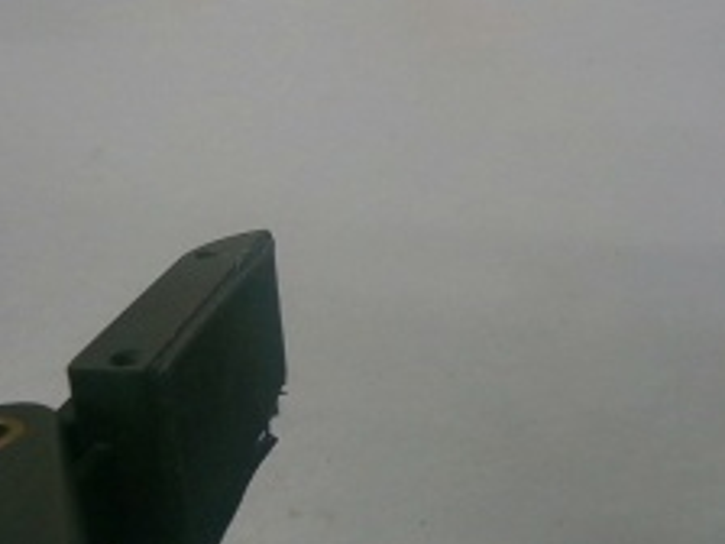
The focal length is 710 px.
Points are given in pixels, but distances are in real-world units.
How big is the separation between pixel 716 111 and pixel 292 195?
12.9 cm

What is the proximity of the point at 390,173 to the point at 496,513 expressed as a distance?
0.11m

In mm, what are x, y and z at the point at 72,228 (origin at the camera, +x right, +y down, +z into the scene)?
(-84, -13, 223)

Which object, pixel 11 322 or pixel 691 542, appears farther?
pixel 11 322

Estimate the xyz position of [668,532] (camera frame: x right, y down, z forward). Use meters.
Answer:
(0.061, 0.052, 0.132)

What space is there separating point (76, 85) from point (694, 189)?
215mm

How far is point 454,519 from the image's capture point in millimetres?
144

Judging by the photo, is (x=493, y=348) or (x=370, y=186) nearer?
(x=493, y=348)

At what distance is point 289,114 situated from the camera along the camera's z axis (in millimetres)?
236

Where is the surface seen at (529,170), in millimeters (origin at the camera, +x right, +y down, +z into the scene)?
(49, -30, 199)

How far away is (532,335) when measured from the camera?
0.546ft

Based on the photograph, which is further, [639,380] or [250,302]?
[639,380]

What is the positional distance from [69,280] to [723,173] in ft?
0.61

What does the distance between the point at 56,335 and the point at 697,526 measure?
6.44 inches

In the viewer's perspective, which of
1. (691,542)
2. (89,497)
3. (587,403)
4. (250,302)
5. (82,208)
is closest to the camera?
(89,497)

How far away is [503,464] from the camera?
14.8cm

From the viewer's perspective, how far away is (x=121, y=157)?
0.24 m

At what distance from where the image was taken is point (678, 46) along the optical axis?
0.722 ft

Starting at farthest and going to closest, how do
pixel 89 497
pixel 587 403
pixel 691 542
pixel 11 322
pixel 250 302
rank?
pixel 11 322 → pixel 587 403 → pixel 691 542 → pixel 250 302 → pixel 89 497

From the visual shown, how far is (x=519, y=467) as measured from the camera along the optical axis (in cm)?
14.7

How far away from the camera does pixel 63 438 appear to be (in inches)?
2.83

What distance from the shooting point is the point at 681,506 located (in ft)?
0.44

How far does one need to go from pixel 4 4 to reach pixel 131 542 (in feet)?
1.00
